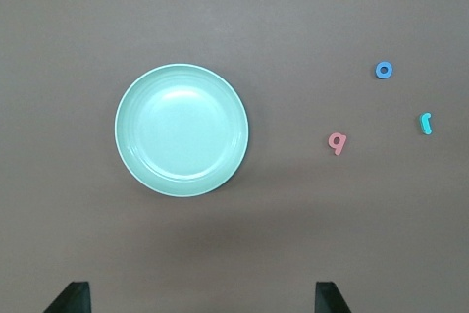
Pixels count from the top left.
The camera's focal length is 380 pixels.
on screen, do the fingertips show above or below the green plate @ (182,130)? Below
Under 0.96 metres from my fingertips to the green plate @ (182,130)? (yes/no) Yes
